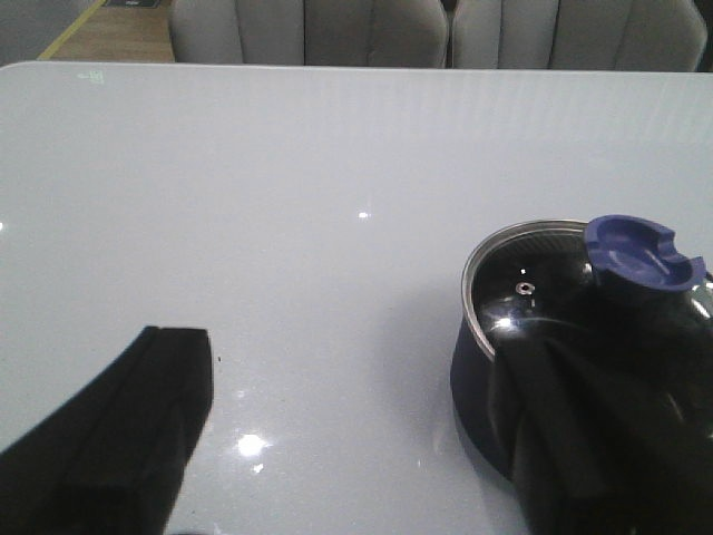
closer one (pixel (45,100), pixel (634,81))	pixel (45,100)
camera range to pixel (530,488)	8.5 centimeters
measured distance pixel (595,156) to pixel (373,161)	26.6 centimeters
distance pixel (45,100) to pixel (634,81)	82.3 centimeters
